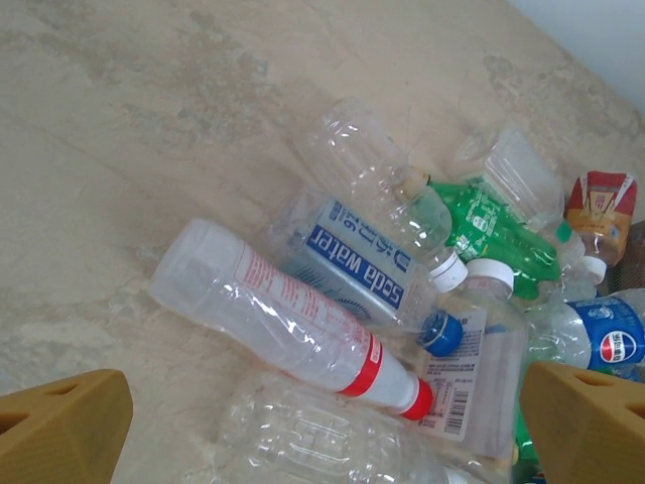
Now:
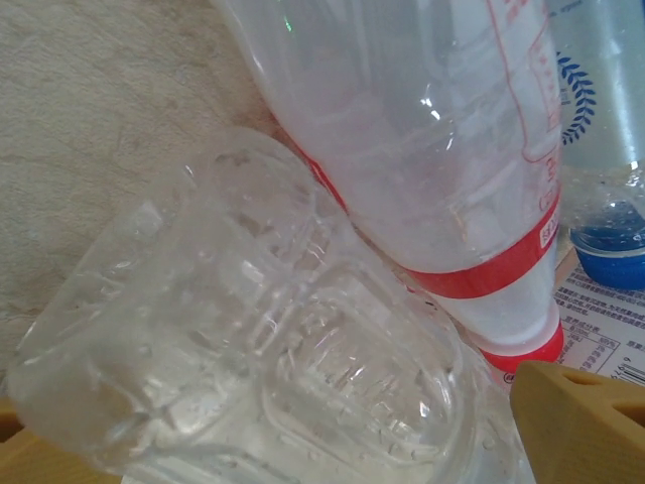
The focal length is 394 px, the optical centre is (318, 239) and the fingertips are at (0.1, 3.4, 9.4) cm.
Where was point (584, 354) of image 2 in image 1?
[442, 394]
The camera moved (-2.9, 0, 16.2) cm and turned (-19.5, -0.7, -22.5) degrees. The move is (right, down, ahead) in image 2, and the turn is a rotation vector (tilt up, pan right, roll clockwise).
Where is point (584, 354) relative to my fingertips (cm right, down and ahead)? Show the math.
Same point in image 1: (442, 394)
Lens distortion: small
Corrected for the turn = (442, 394) rotated by (19.5, 0.7, 22.5) degrees = (398, 289)
Shift in x = 398 - 584 = -186 px
Pixels from centre = 398 - 318 = 80 px
Depth = (focal length * move right - pixels from centre * move ahead) / shift = (394 * (-2.9) - 80 * 16.2) / (-186) = (-1142.6 - 1296) / (-186) = -2438.6 / (-186) = 13.1 cm
Right of the camera ≈ 9.0 cm
Down from the camera ≈ 3.9 cm
From the fingertips = (right, down, depth) - fingertips = (9.0, 3.9, 13.1) - (0.1, 3.4, 9.4) = (8.9, 0.5, 3.7) cm
Is that point where the fingertips would close? no
